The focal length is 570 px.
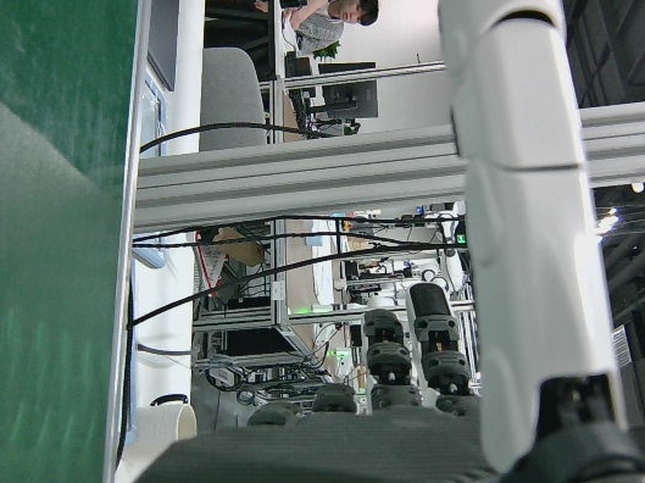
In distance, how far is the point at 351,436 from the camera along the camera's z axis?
9.3 cm

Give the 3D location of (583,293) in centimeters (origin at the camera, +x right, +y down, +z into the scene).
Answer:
(3.4, 0.7, 7.4)

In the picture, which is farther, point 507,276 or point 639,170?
point 639,170

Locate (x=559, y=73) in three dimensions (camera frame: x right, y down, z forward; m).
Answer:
(0.035, -0.025, 0.083)

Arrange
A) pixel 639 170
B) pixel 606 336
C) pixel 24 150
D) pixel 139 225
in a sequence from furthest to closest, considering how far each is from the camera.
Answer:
pixel 139 225
pixel 639 170
pixel 24 150
pixel 606 336

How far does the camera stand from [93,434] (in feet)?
0.911

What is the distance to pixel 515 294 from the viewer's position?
0.076 meters

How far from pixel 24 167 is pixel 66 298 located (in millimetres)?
62

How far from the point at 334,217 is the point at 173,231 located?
0.145 meters

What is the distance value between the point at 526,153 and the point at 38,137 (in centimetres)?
23.4

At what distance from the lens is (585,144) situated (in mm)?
454

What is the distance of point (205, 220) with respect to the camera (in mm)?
491

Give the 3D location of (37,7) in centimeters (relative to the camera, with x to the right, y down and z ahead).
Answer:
(-12.9, -10.5, 26.1)

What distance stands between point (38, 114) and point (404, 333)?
18.9cm

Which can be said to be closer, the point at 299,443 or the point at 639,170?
the point at 299,443

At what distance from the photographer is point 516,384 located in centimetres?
7.4

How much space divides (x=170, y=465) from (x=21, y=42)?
226mm

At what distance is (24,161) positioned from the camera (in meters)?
0.241

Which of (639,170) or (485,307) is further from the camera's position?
(639,170)

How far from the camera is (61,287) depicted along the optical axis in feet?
0.854

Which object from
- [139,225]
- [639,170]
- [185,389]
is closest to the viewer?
[639,170]

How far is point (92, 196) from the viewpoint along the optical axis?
0.298 m

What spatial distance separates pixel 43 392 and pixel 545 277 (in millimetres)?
229
